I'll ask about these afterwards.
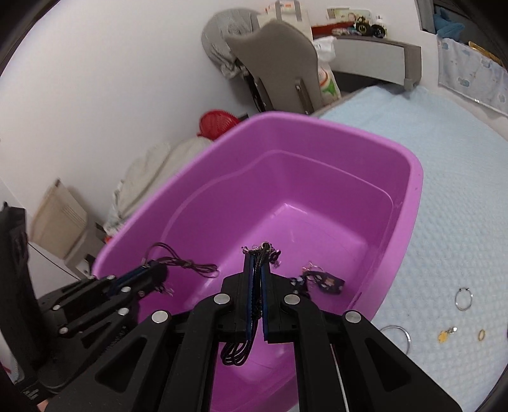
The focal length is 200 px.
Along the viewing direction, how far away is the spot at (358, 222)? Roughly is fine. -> 28 centimetres
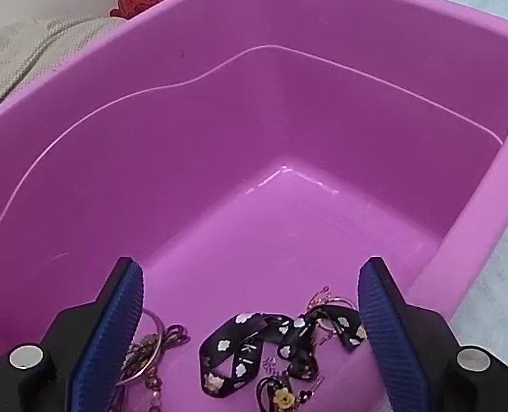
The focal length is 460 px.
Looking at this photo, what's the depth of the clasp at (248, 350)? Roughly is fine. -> 31 centimetres
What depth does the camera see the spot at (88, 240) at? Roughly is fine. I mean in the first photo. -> 74 centimetres
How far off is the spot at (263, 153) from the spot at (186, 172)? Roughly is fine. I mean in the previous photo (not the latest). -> 13 centimetres
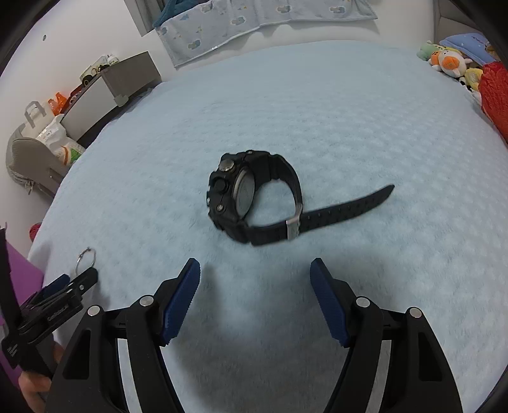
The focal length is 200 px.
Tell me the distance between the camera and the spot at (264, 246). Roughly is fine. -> 13 centimetres
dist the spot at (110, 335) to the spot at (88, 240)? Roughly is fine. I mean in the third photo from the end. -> 105 centimetres
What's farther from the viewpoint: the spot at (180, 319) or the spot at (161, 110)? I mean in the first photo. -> the spot at (161, 110)
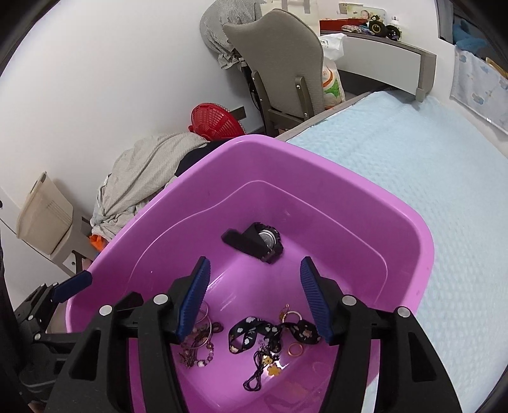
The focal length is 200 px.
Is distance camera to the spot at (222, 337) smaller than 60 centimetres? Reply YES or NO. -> YES
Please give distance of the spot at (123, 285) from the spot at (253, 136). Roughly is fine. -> 25 centimetres
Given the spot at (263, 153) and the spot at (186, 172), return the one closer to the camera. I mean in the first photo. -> the spot at (186, 172)
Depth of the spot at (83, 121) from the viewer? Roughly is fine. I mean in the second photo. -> 28 centimetres
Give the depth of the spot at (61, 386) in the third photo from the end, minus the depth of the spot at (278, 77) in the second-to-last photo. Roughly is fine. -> -26 centimetres
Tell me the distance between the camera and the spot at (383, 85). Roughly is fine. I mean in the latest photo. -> 56 centimetres
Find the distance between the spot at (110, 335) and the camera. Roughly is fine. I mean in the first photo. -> 7 centimetres
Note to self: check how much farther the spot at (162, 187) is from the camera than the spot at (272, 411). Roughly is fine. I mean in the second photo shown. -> 7 centimetres
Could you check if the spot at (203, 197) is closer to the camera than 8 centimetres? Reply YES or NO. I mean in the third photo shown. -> NO
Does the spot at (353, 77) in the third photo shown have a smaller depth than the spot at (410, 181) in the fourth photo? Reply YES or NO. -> YES
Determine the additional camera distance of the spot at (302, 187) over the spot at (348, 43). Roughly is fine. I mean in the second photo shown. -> 11 centimetres
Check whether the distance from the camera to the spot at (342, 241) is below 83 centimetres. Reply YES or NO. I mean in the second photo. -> YES
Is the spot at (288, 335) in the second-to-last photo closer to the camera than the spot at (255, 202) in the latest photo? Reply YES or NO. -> YES
